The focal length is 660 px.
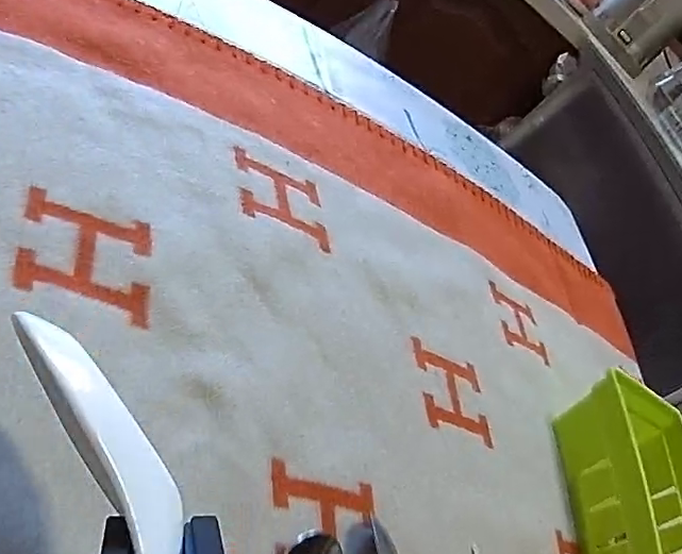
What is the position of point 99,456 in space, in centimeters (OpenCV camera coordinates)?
(-4.4, 3.3, 11.2)

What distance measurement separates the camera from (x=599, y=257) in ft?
3.08

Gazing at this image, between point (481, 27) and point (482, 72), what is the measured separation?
9.5cm

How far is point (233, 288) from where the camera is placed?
0.24 metres

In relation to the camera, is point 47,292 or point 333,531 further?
point 333,531

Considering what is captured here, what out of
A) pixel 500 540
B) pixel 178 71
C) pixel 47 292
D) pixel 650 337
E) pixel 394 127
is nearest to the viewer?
pixel 47 292

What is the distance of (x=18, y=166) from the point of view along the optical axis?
0.20 m

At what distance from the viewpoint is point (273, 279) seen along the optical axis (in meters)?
0.25

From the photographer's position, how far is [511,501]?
0.28 m

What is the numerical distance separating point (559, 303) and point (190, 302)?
1.029 feet

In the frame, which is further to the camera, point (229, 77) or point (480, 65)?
point (480, 65)

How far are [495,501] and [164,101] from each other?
8.99 inches

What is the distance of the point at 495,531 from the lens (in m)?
0.26

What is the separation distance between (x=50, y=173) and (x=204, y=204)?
0.209 feet

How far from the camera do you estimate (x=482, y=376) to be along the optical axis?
1.054ft

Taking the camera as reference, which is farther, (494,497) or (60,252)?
(494,497)

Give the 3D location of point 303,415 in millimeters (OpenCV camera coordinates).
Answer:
(-12, 48, 223)

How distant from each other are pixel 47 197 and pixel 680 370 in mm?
815

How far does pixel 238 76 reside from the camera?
1.099 ft

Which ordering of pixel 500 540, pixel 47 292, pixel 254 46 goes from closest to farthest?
pixel 47 292, pixel 500 540, pixel 254 46

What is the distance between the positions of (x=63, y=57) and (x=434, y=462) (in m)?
0.23

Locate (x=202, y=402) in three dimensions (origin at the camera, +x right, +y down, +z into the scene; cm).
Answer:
(-4.3, 3.9, 19.7)

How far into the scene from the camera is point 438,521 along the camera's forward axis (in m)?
0.24
